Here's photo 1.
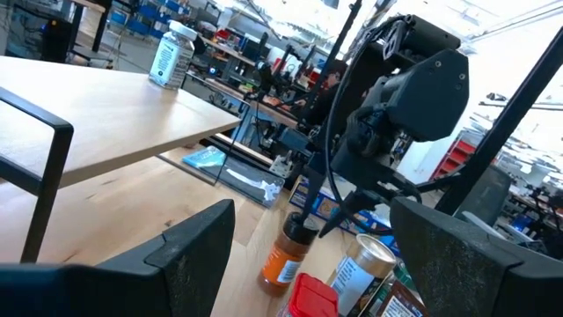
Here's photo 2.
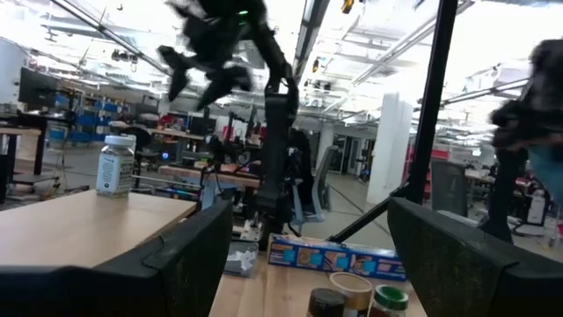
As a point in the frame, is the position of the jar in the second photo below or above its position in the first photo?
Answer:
below
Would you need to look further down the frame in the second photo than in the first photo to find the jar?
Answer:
yes
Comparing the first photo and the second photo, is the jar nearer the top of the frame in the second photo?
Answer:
no
